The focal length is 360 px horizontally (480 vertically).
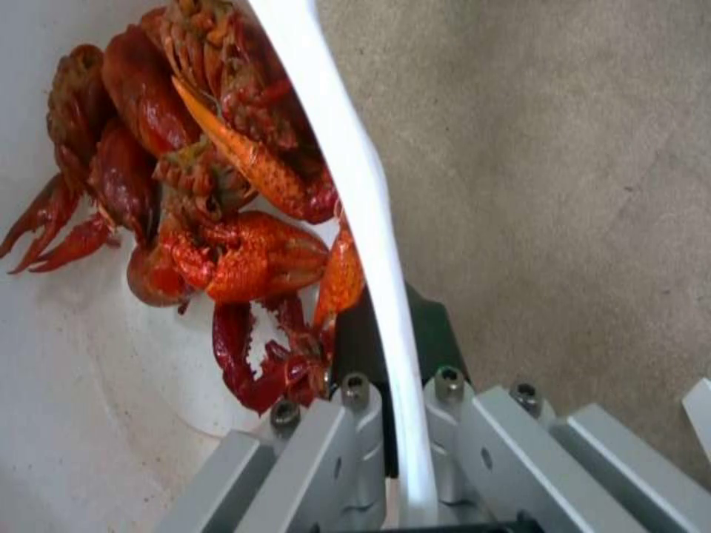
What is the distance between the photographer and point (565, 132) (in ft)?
2.06

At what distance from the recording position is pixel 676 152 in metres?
0.57

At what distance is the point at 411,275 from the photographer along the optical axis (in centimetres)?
79.9

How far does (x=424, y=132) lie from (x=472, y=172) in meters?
0.11

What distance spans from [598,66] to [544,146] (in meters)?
0.12

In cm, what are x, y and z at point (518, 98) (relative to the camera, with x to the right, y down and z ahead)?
(29.0, -23.1, 64.8)

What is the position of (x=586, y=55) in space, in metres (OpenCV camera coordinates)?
(0.380, -0.265, 0.592)

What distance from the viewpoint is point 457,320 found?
2.488 feet

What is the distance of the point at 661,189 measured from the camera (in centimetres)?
59.2

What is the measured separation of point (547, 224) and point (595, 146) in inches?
4.87

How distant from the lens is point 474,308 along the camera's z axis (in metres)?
0.76

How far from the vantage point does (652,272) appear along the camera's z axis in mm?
626

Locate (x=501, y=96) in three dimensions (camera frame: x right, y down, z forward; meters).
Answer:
(0.265, -0.238, 0.659)

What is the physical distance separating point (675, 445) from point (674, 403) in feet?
0.19

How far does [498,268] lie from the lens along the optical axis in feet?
2.38

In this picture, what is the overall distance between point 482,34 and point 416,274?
372 millimetres

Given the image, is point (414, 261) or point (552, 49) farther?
point (414, 261)

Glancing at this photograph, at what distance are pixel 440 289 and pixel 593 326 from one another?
291 mm

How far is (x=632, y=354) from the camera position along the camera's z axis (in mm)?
671
